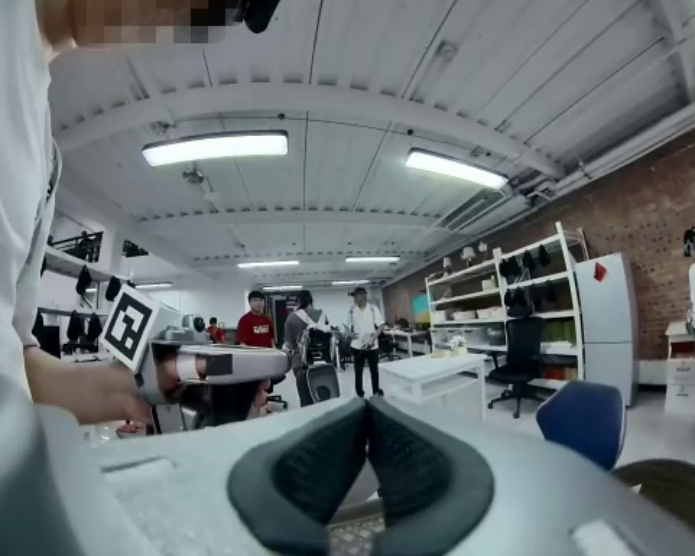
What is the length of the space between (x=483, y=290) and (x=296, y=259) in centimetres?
350.2

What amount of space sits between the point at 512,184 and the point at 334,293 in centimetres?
429.9

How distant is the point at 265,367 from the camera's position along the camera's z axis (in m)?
0.191

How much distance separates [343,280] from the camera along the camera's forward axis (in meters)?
5.418

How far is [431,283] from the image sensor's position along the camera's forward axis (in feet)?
13.983

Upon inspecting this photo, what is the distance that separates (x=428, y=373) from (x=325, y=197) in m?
2.527

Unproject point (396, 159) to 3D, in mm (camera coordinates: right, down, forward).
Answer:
(527, -1333, 2225)

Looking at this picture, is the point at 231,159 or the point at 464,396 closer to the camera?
the point at 231,159

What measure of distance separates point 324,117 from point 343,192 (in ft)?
3.990

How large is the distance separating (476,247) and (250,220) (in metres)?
3.987

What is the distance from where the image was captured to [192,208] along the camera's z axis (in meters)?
2.728

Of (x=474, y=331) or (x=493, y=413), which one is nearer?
(x=493, y=413)

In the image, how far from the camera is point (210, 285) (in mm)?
4821

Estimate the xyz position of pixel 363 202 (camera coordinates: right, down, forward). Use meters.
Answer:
(0.225, -1.121, 3.136)

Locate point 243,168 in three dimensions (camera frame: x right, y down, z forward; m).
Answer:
(-1.156, -1.207, 2.169)

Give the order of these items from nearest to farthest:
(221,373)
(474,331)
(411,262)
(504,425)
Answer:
(221,373)
(504,425)
(474,331)
(411,262)

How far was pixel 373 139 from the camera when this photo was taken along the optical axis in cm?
193.8

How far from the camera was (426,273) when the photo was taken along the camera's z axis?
5.147m

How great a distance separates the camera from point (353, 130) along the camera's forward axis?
1.828 m

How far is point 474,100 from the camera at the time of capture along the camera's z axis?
1.382 meters

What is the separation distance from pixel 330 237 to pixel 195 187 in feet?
8.229

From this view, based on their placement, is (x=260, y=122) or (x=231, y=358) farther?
(x=260, y=122)

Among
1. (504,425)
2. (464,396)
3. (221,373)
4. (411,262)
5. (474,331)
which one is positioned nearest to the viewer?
(221,373)
